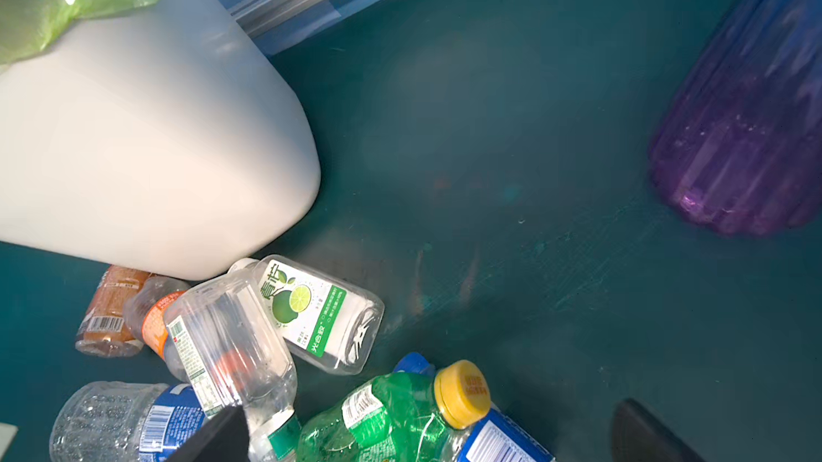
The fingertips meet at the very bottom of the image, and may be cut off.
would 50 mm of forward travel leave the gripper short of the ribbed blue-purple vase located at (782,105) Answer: yes
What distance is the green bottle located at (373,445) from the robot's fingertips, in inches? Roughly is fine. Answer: approximately 7 in
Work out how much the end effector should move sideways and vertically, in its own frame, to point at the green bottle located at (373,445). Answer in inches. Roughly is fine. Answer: left 1 in, down 6 in
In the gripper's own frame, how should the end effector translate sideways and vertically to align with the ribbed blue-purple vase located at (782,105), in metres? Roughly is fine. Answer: right 0.16 m, up 0.05 m
